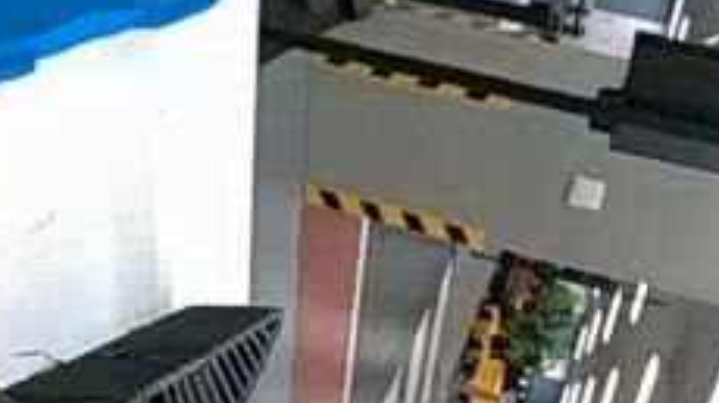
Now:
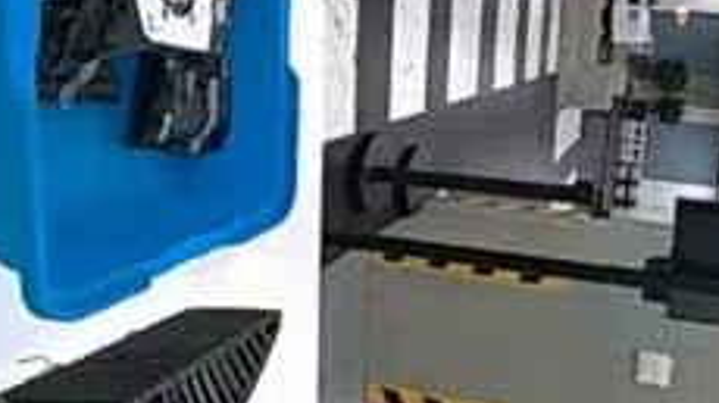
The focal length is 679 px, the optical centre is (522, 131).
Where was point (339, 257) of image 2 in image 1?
[278, 54]
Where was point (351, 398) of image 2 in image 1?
[288, 196]
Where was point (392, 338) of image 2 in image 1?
[331, 143]
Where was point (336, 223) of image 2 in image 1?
[275, 19]
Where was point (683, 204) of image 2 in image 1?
[642, 38]
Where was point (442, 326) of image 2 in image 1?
[383, 135]
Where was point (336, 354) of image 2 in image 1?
[273, 153]
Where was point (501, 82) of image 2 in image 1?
out of view
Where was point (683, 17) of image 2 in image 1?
out of view
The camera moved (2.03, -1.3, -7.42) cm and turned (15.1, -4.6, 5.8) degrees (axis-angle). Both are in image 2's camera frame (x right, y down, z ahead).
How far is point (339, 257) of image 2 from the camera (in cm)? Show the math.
In image 1: (278, 54)
Lens distortion: small
With the camera's turn undone = (278, 54) rotated by (-15.1, 4.6, -5.8) degrees = (339, 256)
Shift in y = 256 − 257 = -1 px, too small to triangulate
Depth by eye ≈ 247.8 cm
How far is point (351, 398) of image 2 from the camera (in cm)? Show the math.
In image 1: (288, 196)
Lens distortion: small
With the camera's turn undone = (288, 196) rotated by (-15.1, 4.6, -5.8) degrees = (352, 404)
Shift in y = 404 − 398 = 6 px, too small to triangulate
Depth by eye ≈ 270.3 cm
